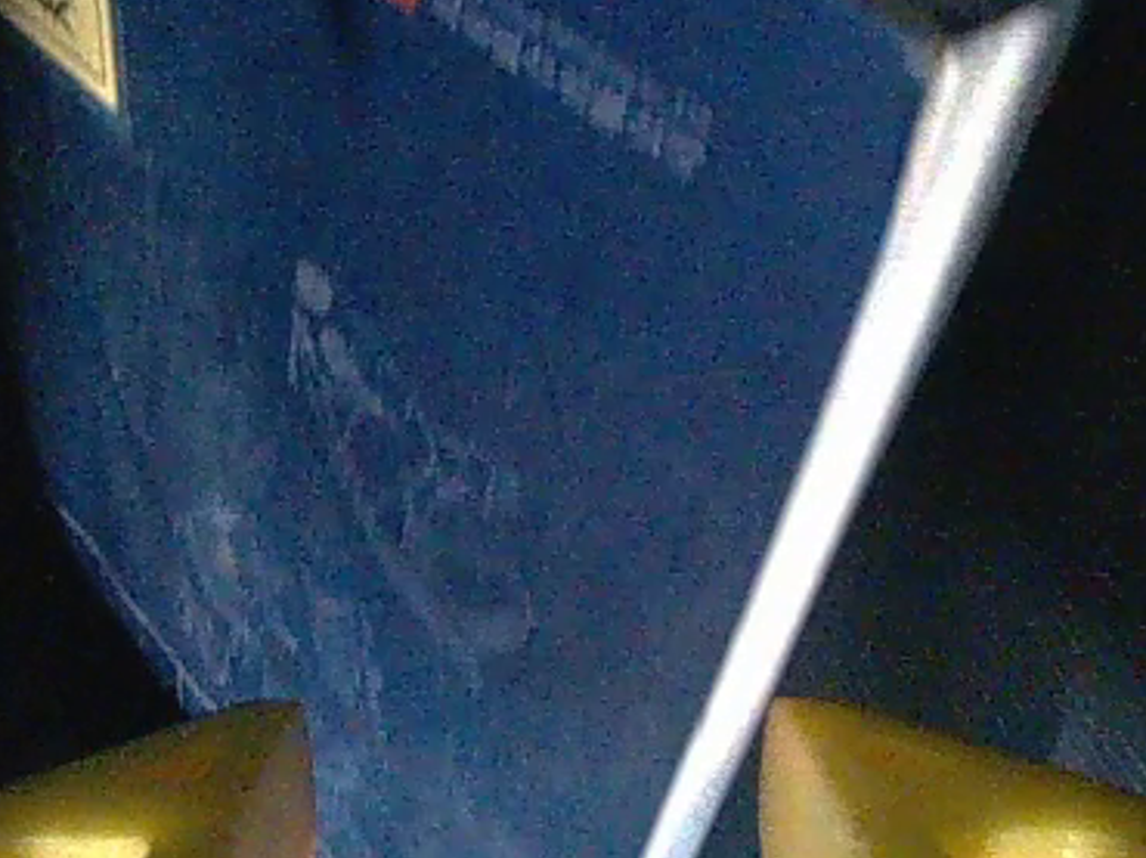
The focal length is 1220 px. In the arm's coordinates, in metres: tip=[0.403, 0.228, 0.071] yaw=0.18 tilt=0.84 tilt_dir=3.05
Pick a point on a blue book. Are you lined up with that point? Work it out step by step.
Blue book: at (515, 271)
Where the gripper would land if it went straight down: (595, 729)
Error right in the image ≈ -0.004 m
Error up in the image ≈ 0.037 m
Image right, in the arm's axes = (cos(yaw), sin(yaw)) = (cos(0.18), sin(0.18)) = (0.984, 0.179)
Image up, in the arm's axes = (-sin(yaw), cos(yaw)) = (-0.179, 0.984)
Move = error right × image right + error up × image up = -0.004 × (0.984, 0.179) + 0.037 × (-0.179, 0.984) = (-0.011, 0.036) m
Goal = tip + move = (0.403, 0.228) + (-0.011, 0.036) = (0.392, 0.264) m
Distance to move = √((-0.011)² + 0.036²) = 0.038 m
Lined up (within 0.02 m)? 0.038 ≥ 0.02, so no
